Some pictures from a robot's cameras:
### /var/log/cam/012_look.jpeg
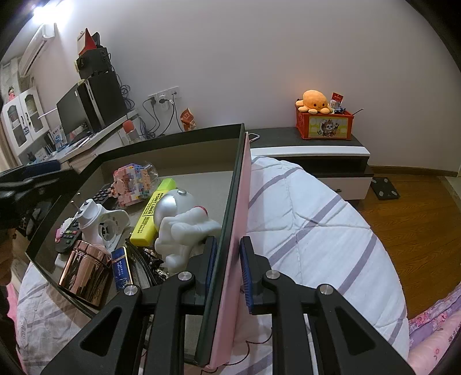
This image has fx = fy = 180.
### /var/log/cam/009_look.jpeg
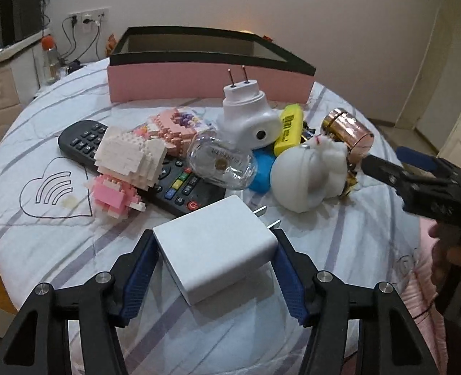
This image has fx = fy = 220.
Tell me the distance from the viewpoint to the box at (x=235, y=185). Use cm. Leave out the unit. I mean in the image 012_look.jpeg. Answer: 12.7
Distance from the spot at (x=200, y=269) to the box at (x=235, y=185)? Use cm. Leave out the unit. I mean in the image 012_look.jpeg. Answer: 6.6
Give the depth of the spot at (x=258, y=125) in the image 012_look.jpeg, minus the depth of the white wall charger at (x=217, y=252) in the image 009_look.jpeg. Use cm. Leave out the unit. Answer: 101.2
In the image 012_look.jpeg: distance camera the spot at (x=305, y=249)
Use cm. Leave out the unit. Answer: 13.1
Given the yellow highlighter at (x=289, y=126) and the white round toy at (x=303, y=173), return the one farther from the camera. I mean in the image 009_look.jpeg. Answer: yellow highlighter
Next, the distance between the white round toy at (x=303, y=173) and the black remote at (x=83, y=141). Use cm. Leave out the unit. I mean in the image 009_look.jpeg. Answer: 16.7
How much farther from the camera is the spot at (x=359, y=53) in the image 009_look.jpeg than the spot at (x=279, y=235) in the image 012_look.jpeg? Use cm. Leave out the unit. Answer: 138.0
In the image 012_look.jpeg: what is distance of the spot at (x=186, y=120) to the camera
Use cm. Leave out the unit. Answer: 103.0
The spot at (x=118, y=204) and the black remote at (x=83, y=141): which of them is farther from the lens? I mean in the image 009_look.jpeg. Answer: black remote at (x=83, y=141)
